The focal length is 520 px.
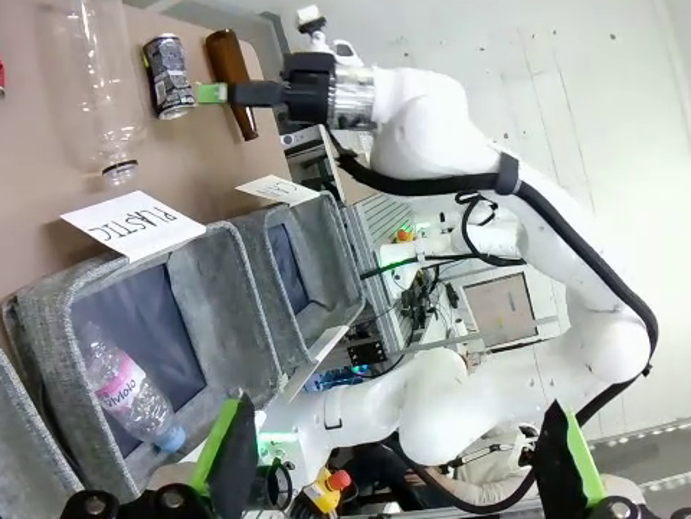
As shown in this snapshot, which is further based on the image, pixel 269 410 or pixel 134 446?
pixel 269 410

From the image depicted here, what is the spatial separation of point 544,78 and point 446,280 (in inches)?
59.07

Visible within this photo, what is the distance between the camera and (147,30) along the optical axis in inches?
26.48

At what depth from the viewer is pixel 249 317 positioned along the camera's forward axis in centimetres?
63.1

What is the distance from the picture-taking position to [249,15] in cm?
305.0

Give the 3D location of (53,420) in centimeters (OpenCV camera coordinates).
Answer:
(-25.3, 13.5, 38.8)

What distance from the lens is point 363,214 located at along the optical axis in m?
2.02

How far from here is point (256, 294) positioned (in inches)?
24.43

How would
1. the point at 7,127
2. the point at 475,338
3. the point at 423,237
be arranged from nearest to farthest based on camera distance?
the point at 7,127
the point at 423,237
the point at 475,338

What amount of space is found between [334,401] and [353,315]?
0.531 ft

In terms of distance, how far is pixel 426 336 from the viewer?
2344mm

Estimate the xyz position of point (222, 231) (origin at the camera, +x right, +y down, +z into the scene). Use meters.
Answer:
(-0.141, -0.033, 0.589)

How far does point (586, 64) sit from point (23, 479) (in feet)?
11.51

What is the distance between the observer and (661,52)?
281.0cm

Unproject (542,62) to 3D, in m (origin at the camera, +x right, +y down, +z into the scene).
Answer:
(1.250, -1.279, 3.044)

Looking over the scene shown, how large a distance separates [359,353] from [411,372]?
1.29 meters

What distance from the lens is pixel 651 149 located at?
9.826ft

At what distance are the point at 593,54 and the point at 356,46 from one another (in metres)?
1.57

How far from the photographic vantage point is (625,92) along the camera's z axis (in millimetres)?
2951

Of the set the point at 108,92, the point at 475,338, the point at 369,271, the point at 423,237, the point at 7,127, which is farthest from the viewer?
the point at 475,338

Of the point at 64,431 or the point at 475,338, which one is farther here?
the point at 475,338

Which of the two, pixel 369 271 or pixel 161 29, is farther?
pixel 369 271

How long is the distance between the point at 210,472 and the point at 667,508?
3826 millimetres
